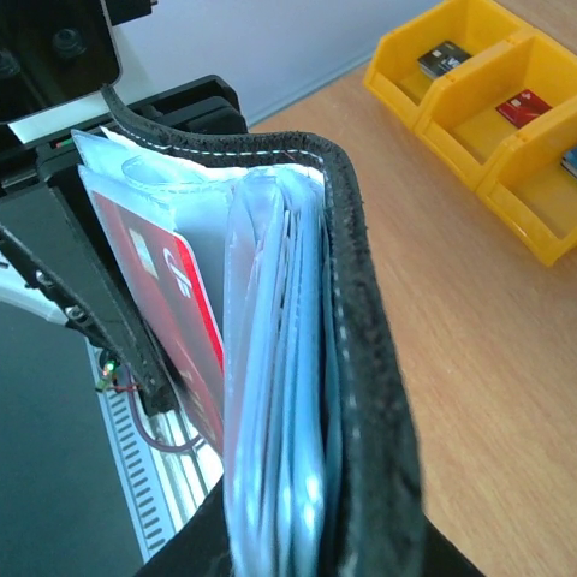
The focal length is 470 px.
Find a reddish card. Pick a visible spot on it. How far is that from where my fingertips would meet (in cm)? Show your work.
Where the fingertips would meet: at (308, 452), depth: about 9.5 cm
Reddish card: at (523, 107), depth: about 60.7 cm
Ahead = object depth - fingertip depth = 60.7 - 9.5 = 51.2 cm
Right of the fingertips: about 28.1 cm
Down from the fingertips: about -26.4 cm
Straight-line distance = sqrt(ahead^2 + right^2 + down^2) = sqrt(51.2^2 + 28.1^2 + (-26.4)^2) = 64.1 cm
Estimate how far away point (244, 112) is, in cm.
76.7
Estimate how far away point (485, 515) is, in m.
0.430
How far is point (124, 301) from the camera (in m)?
0.139
